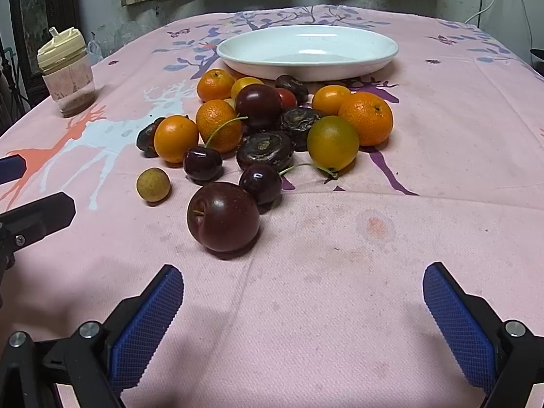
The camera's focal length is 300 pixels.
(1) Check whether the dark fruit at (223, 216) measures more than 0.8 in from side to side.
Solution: Yep
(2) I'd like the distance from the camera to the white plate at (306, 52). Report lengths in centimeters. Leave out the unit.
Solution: 44.1
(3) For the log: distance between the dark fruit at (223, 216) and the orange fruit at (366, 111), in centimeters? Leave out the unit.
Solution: 13.7
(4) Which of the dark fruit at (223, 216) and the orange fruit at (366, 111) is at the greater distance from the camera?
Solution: orange fruit
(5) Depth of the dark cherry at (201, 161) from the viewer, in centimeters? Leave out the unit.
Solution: 20.2
